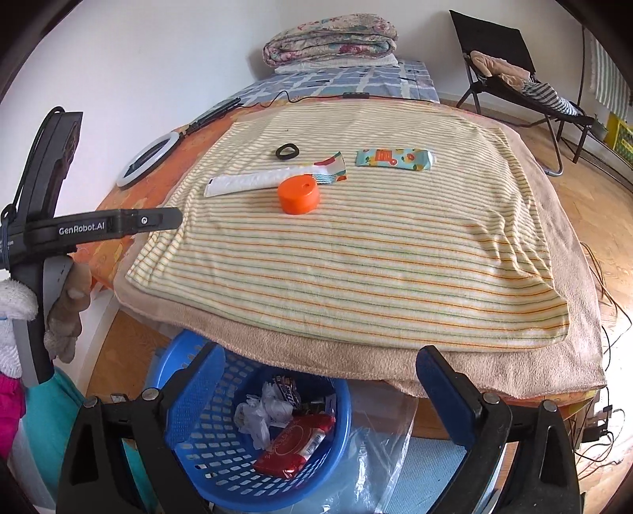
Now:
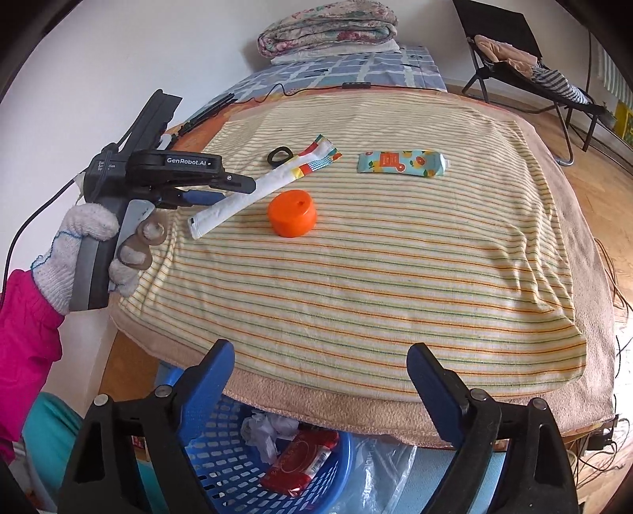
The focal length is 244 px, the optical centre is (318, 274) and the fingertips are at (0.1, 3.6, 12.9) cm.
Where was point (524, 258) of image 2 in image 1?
[502, 233]
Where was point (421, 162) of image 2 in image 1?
[411, 158]
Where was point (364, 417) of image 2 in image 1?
[364, 363]
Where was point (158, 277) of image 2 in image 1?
[168, 250]
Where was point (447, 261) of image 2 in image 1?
[433, 234]
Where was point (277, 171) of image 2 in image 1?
[284, 164]
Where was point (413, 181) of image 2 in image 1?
[404, 173]
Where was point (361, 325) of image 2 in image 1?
[359, 283]
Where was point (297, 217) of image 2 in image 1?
[303, 196]
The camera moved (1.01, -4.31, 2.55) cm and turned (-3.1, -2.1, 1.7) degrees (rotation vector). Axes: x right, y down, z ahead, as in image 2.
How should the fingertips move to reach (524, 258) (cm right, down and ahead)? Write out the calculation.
In image 1: (502, 233)
Lens distortion: too large to triangulate
Estimated depth ≈ 15.8 cm
Right of the camera ≈ 18.1 cm
Down from the camera ≈ -1.4 cm
From the fingertips = (right, down, depth) - fingertips = (18.1, -1.4, 15.8) - (0.1, 3.6, 12.9) = (18.0, -5.0, 2.9) cm
If I closed now, would that point be between the fingertips? no
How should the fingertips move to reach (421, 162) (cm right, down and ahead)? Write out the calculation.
In image 1: (411, 158)
Lens distortion: too large to triangulate
Estimated depth ≈ 23.7 cm
Right of the camera ≈ 11.7 cm
Down from the camera ≈ -12.7 cm
From the fingertips = (right, down, depth) - fingertips = (11.7, -12.7, 23.7) - (0.1, 3.6, 12.9) = (11.6, -16.3, 10.8) cm
If I closed now, would that point be between the fingertips? no
